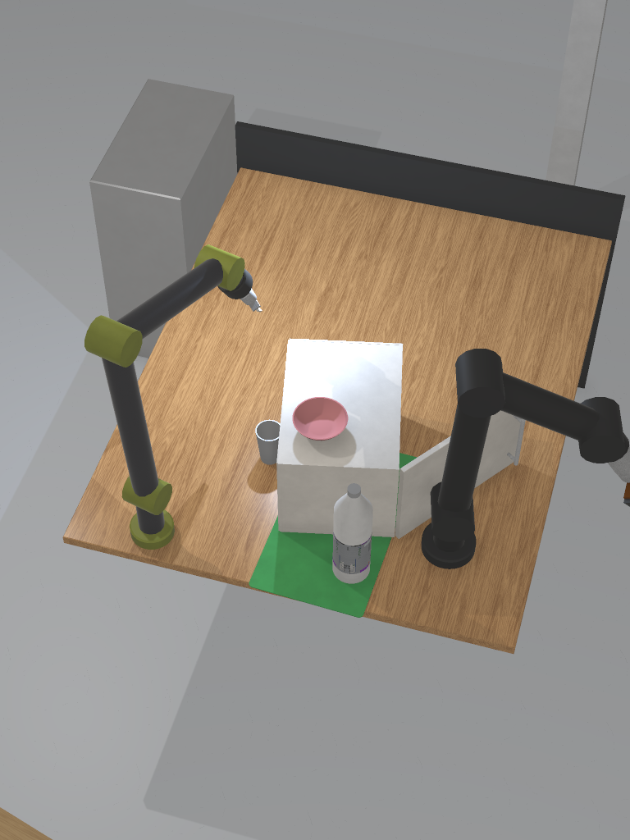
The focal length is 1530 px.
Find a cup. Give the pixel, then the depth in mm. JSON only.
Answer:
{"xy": [268, 440], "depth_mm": 3712}

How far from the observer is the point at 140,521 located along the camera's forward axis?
3.596m

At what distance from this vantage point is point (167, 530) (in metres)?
3.630

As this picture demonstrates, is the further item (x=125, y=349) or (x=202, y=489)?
(x=202, y=489)

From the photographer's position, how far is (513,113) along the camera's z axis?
564.9 cm

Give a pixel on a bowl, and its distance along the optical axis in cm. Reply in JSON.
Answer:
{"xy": [320, 418], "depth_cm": 354.3}

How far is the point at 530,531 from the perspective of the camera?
3.674m

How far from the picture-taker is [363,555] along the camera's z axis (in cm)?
350.0

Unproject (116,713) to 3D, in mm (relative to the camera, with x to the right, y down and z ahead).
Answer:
(-527, 781, 4073)

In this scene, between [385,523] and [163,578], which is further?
[163,578]

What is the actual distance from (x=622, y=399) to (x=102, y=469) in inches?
70.41

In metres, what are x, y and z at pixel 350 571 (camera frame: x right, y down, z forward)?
(0.082, 0.350, 3.535)

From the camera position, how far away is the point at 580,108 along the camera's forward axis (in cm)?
481.3

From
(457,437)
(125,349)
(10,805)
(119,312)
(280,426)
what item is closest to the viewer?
(125,349)

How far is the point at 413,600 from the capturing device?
3.549 m

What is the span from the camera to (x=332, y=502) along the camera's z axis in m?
3.565

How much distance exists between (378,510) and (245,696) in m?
0.818

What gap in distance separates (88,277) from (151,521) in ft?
5.649

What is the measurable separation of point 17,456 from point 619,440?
2070mm
